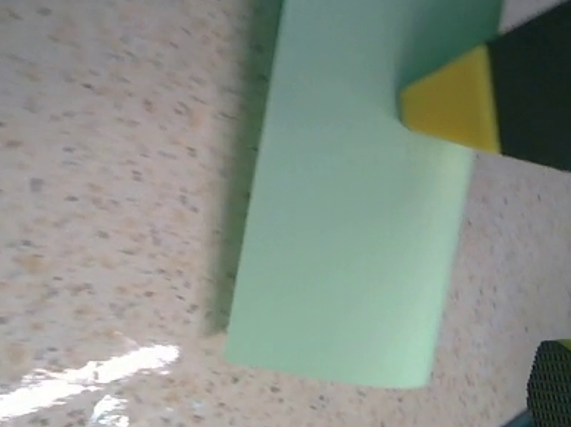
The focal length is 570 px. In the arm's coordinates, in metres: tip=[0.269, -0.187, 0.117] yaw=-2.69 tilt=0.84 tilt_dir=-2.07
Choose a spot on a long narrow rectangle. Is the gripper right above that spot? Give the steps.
Long narrow rectangle: pixel (367, 169)
Where the gripper would land: (22, 258)
Gap right in the picture ≈ 0.109 m
Gap up in the picture ≈ 0.025 m
Picture right, in the arm's axes = (cos(yaw), sin(yaw)) = (cos(-2.69), sin(-2.69)) = (-0.900, -0.436)
Picture up, in the arm's axes = (-sin(yaw), cos(yaw)) = (0.436, -0.900)
Move = gap right × picture right + gap up × picture up = 0.109 × (-0.900, -0.436) + 0.025 × (0.436, -0.900) = (-0.087, -0.070) m
Goal = tip + move = (0.269, -0.187) + (-0.087, -0.070) = (0.182, -0.257) m
Length of the move = √((-0.087)² + (-0.070)²) = 0.112 m
Lined up (within 0.02 m)? 0.112 ≥ 0.02, so no
